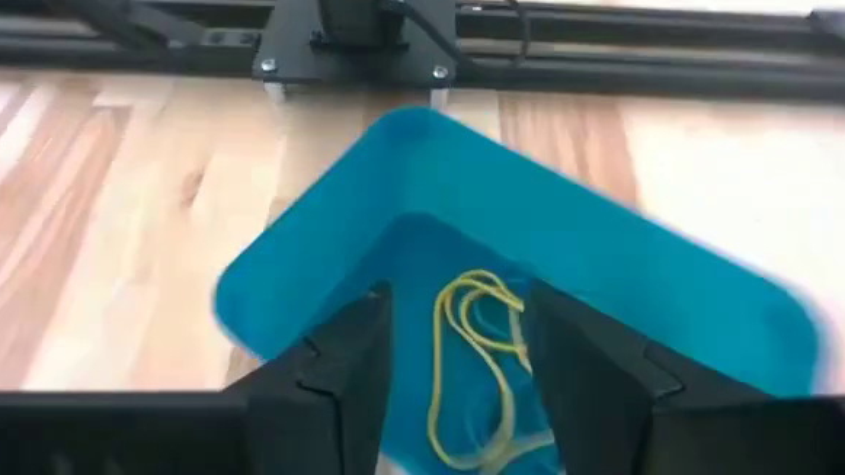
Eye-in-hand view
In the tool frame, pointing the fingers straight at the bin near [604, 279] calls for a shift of 75 millimeters to the right and 48 millimeters down.
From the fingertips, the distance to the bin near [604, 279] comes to 132 millimeters.
